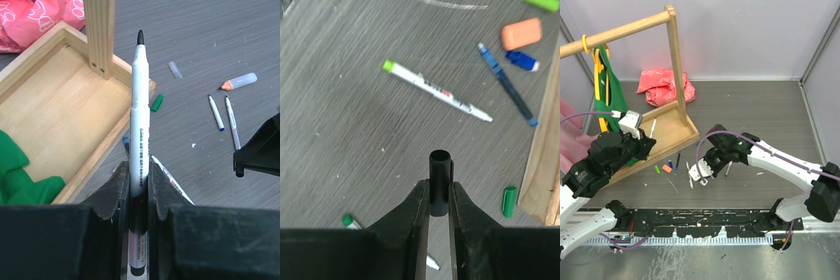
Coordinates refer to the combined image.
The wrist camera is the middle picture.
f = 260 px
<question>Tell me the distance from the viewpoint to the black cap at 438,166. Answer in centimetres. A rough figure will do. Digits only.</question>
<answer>13</answer>
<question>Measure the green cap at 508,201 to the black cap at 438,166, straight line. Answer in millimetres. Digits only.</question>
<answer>226</answer>
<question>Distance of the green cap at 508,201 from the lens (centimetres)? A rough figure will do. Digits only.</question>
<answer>33</answer>
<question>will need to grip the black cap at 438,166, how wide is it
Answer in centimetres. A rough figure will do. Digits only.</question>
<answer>1</answer>
